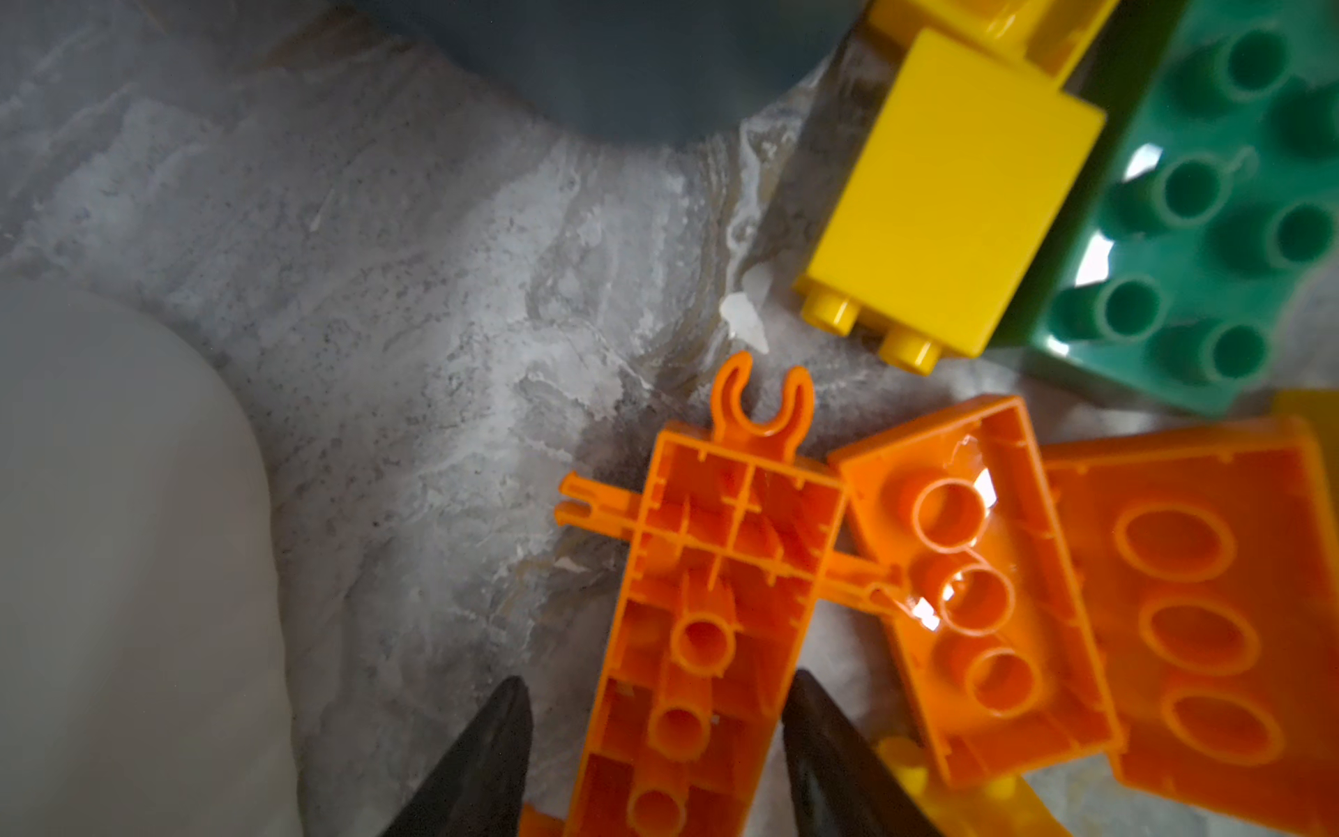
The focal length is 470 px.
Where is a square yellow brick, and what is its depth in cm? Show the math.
Position in the image: (978, 144)
Opposite edges: (855, 166), (1033, 255)
Apparent size = √((1033 − 855)² + (255 − 166)²) = 199 px
Actual size ≈ 3.2 cm
Distance = focal length × actual size ÷ apparent size = 470 × 3.2 ÷ 199 = 7.6 cm
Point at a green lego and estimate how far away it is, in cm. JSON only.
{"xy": [1192, 231], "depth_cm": 7.0}
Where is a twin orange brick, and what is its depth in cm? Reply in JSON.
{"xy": [964, 577], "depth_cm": 9.1}
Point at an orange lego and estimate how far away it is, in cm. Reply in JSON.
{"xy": [1197, 521], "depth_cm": 7.6}
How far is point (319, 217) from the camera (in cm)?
10.1
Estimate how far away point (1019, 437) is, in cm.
8.1
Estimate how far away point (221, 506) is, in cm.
9.3
